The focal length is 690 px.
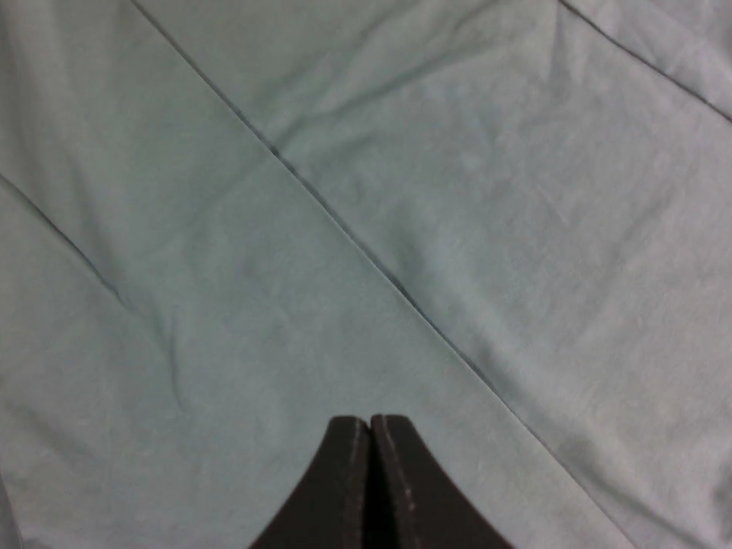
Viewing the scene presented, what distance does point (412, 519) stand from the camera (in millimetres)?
82

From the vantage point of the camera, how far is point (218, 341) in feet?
1.025

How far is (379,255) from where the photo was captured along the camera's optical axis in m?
0.322

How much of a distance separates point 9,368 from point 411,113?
0.726ft

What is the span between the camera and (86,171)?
0.330m

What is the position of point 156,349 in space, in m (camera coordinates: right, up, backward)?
(-0.095, -0.034, -0.312)

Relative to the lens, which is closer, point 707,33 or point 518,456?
point 518,456

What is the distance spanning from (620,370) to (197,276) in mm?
197

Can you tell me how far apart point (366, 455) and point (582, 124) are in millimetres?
280

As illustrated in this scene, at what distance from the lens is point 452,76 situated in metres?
0.343

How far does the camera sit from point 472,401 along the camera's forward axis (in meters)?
0.307

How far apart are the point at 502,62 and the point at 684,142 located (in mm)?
95

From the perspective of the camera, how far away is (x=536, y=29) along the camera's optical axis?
348 mm

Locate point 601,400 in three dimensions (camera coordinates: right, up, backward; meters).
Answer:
(0.105, -0.056, -0.312)

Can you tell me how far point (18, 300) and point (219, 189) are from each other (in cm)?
10.6

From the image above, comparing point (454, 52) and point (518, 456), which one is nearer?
point (518, 456)

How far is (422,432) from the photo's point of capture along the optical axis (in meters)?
0.304

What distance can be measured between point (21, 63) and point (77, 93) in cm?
3.3

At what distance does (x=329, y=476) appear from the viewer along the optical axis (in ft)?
0.301

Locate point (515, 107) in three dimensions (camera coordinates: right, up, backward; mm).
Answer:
(73, 81, -341)
